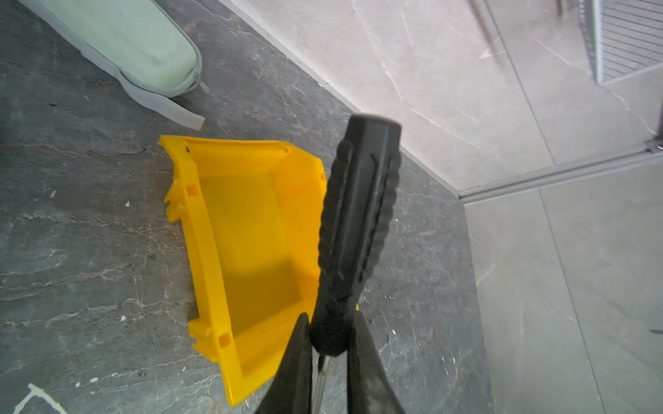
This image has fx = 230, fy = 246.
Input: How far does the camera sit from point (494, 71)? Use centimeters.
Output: 38.9
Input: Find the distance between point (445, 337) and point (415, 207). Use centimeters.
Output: 24.6
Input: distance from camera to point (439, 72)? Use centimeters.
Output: 40.0
